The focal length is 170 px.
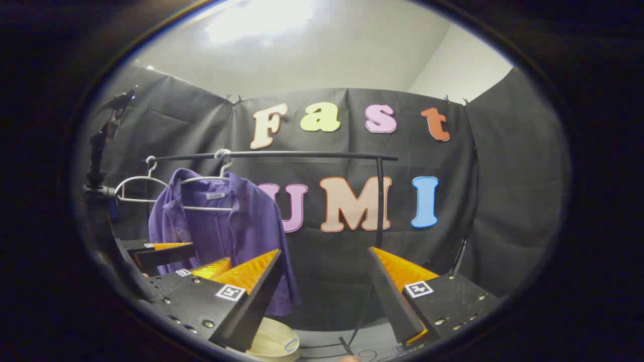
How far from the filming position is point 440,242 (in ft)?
2.233

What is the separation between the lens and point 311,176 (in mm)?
836

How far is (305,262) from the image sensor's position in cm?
78.7

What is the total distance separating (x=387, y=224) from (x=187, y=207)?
0.844m

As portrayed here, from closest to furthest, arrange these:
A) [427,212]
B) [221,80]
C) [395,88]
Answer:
[427,212] → [221,80] → [395,88]

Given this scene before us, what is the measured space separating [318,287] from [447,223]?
2.740 ft

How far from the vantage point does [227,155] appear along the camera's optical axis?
42.0 centimetres

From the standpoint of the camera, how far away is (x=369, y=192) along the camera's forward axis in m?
0.770

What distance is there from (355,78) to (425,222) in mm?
1878

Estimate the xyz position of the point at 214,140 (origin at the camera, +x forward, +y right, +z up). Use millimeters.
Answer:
(918, -773, 363)

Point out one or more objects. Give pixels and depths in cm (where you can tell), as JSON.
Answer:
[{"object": "dark stand", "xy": [97, 151]}, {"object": "shirt", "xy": [221, 231], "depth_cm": 41.0}, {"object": "hamper", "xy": [274, 341]}]

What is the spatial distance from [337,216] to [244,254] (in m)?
0.488

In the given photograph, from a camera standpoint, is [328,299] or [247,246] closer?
[247,246]

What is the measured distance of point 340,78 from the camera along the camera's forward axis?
149.9 centimetres

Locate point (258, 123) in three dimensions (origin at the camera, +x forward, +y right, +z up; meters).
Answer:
(0.968, -0.444, 0.484)

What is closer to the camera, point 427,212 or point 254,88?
point 427,212

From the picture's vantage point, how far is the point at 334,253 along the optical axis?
0.775 meters

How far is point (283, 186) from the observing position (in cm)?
86.2
